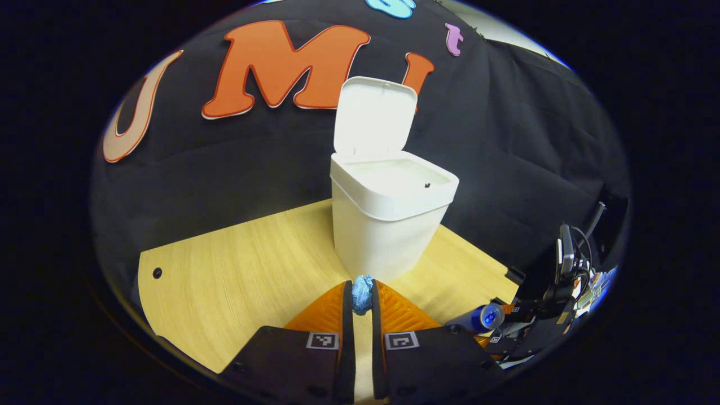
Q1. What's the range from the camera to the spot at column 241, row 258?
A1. The spot at column 241, row 258 sits 36.8 cm from the camera.

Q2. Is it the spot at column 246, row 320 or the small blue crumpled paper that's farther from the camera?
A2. Of the spot at column 246, row 320 and the small blue crumpled paper, the more distant from the viewpoint is the spot at column 246, row 320.

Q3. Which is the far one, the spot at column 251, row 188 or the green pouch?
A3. No green pouch in view, so I can't say.

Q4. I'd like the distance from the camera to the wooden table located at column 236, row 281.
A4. The distance from the camera to the wooden table located at column 236, row 281 is 30.5 cm.

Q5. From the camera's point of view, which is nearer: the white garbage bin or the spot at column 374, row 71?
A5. From the camera's viewpoint, the closer of the white garbage bin and the spot at column 374, row 71 is the white garbage bin.

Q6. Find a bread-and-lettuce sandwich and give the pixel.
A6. I'd need a view that shows the bread-and-lettuce sandwich, and this one doesn't.

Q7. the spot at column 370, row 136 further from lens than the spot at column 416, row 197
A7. Yes.

